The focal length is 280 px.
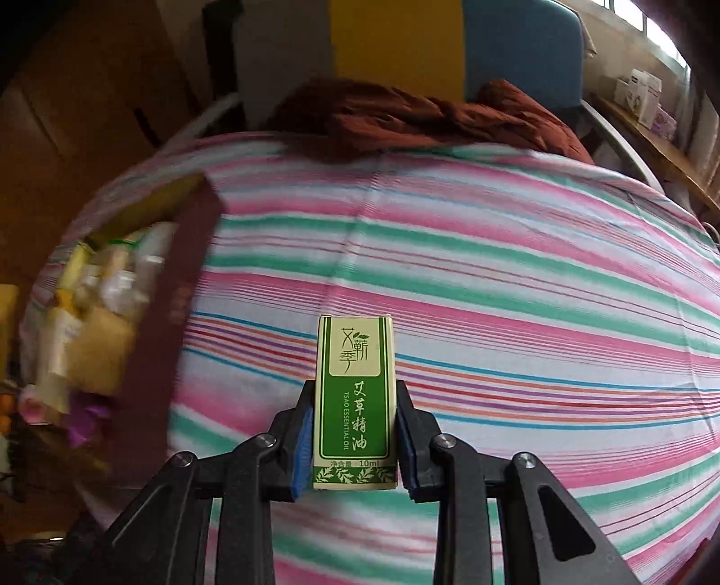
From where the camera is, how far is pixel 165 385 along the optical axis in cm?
15.6

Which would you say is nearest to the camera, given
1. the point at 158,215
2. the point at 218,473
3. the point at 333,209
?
the point at 218,473

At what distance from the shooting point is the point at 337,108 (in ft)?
0.797

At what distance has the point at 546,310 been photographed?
6.50 inches

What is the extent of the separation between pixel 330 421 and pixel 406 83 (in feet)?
2.836

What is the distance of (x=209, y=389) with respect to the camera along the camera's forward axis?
0.164 meters

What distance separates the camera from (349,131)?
236 mm

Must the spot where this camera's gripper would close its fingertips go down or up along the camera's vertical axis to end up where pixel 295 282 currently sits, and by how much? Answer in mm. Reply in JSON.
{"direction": "up", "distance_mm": 59}

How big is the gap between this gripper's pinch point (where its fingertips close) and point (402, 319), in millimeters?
63

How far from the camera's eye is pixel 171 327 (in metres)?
0.169

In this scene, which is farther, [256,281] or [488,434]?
[256,281]

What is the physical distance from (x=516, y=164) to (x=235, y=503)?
0.360 metres

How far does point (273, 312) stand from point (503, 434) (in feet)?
0.550

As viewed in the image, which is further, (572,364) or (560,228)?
(560,228)

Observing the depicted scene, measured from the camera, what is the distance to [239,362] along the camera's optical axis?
0.562ft

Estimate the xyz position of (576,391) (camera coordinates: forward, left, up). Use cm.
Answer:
(13.4, -14.7, -5.1)

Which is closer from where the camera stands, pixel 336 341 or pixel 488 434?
pixel 336 341

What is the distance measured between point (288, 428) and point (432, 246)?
16.7 cm

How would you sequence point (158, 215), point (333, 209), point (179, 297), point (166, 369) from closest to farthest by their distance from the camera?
point (166, 369)
point (179, 297)
point (333, 209)
point (158, 215)

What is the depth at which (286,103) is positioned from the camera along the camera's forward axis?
320mm

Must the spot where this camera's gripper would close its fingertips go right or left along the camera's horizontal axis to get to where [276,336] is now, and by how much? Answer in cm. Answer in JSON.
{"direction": "left", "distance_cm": 5.2}

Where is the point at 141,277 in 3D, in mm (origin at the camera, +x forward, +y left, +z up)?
(172, 170, 29)

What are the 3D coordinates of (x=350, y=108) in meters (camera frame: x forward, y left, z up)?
(0.240, 0.003, 0.223)

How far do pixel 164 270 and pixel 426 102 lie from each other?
32.0cm

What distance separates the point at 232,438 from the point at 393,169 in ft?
0.895

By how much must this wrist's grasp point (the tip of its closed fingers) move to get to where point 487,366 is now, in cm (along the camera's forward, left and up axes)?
(2.4, -8.0, 0.5)

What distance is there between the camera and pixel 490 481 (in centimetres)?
6.4
